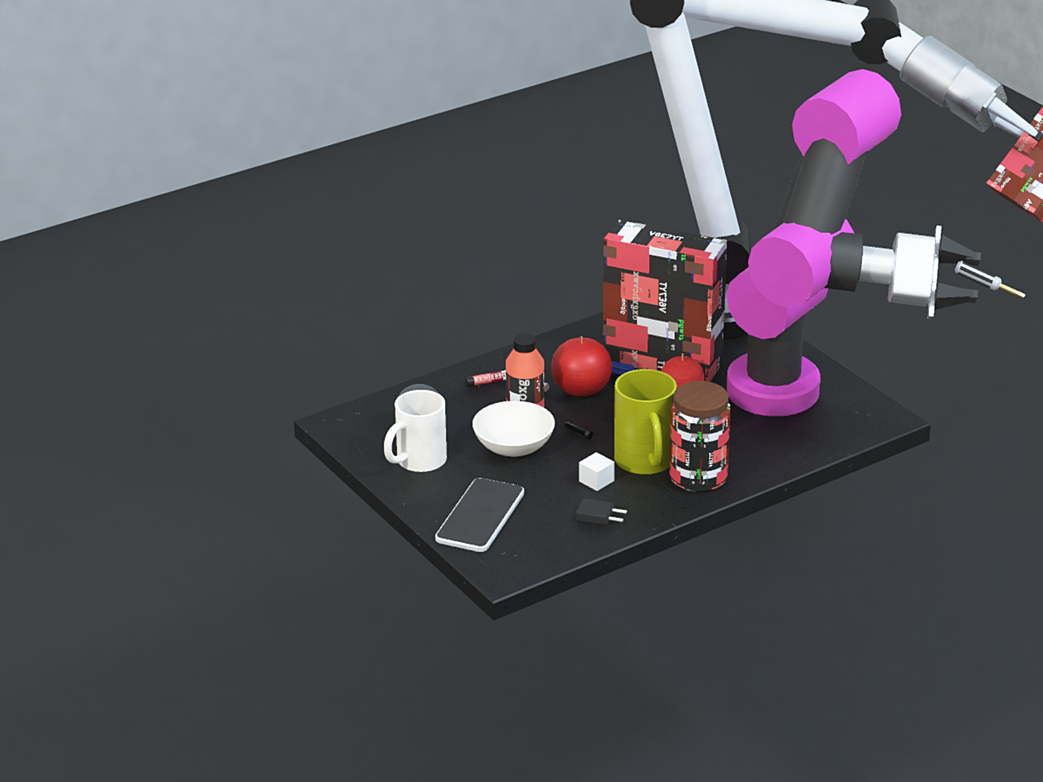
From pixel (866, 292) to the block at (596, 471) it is 1.97 meters.
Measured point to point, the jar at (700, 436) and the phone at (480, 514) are 0.30 meters apart.
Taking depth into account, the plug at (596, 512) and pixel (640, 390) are 0.21 meters apart.
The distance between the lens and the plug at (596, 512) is 3.20 meters.
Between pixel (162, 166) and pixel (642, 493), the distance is 2.48 meters.
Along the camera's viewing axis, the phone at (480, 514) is 3.21 meters out.
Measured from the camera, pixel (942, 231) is 5.32 meters away.
